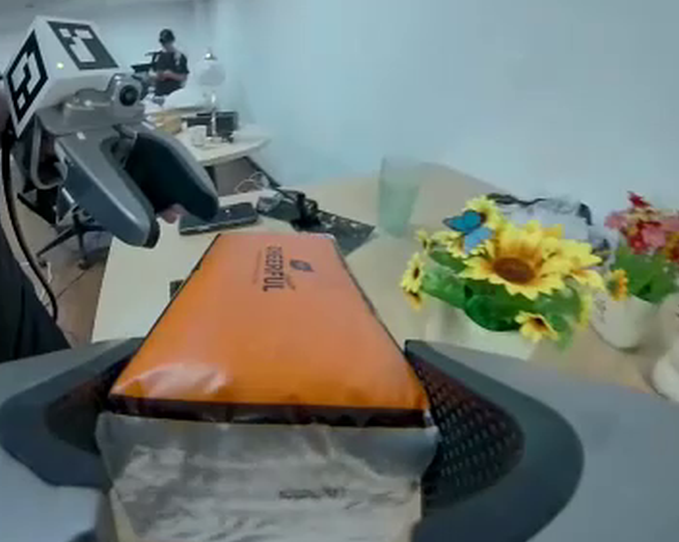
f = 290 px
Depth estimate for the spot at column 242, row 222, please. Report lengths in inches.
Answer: ~21.6 in.
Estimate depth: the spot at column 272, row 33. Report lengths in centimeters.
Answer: ~156.7 cm.
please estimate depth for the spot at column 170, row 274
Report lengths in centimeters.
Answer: ~41.4 cm.
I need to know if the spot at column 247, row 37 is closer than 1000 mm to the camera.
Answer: Nope.
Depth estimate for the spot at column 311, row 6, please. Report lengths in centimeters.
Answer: ~116.1 cm.
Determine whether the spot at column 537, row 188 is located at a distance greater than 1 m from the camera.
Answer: Nope.
